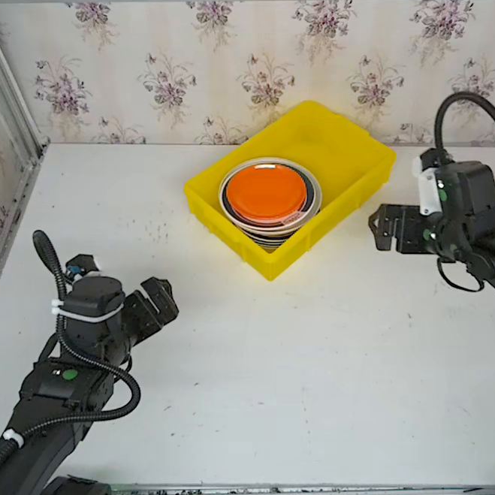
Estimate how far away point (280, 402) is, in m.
0.870
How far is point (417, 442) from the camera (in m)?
0.836
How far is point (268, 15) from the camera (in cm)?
108.1
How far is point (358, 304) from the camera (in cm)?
98.8
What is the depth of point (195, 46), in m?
1.121
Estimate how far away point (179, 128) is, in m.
1.243
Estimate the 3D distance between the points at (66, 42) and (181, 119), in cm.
28.1
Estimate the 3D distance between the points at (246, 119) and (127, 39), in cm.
30.2
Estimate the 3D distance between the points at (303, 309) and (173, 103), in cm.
54.6
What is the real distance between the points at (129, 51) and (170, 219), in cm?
36.2
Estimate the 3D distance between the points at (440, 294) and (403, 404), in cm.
22.2
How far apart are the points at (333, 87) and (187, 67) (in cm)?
31.6
